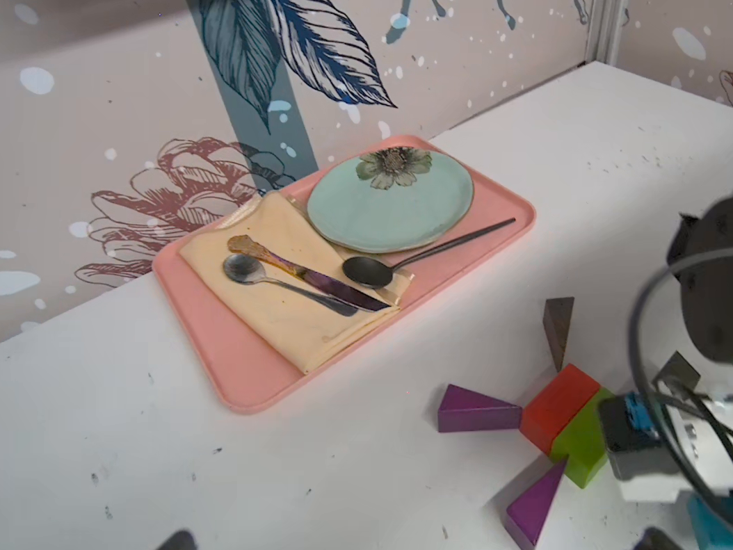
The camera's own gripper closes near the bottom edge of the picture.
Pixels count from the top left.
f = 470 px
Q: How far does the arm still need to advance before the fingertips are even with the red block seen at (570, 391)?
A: About 221 millimetres
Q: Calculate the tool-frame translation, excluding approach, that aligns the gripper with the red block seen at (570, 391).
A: Right: 120 millimetres and down: 143 millimetres
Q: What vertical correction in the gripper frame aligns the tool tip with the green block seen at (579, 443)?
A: Down: 155 millimetres
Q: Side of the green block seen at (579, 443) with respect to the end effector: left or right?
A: Right
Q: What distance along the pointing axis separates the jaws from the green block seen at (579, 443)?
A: About 184 millimetres
